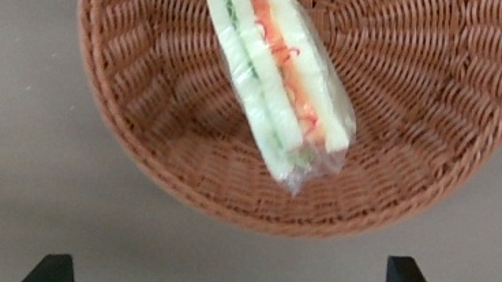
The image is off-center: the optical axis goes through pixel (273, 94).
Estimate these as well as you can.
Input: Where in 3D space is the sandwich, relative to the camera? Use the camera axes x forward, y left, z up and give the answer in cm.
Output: (29.8, -0.2, 1.1)
